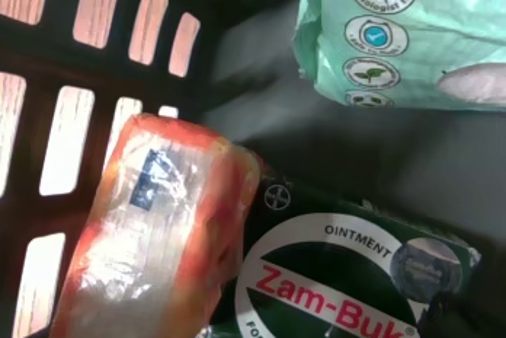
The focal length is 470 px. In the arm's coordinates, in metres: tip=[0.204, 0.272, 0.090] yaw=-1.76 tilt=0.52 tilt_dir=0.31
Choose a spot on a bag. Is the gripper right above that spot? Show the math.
Bag: at (479, 6)
Where the gripper would land: (200, 310)
Offset right in the picture: about 0.057 m
Offset up in the picture: about 0.065 m
Picture right, in the arm's axes = (cos(yaw), sin(yaw)) = (cos(-1.76), sin(-1.76)) = (-0.188, -0.982)
Picture up, in the arm's axes = (-sin(yaw), cos(yaw)) = (0.982, -0.188)
Move = offset right * picture right + offset up * picture up = 0.057 * (-0.188, -0.982) + 0.065 * (0.982, -0.188) = (0.053, -0.068) m
New position = tip + move = (0.204, 0.272) + (0.053, -0.068) = (0.257, 0.204) m
Distance to move = sqrt(0.053^2 + (-0.068)^2) = 0.086 m
Lined up (within 0.02 m)? 0.086 >= 0.02, so no
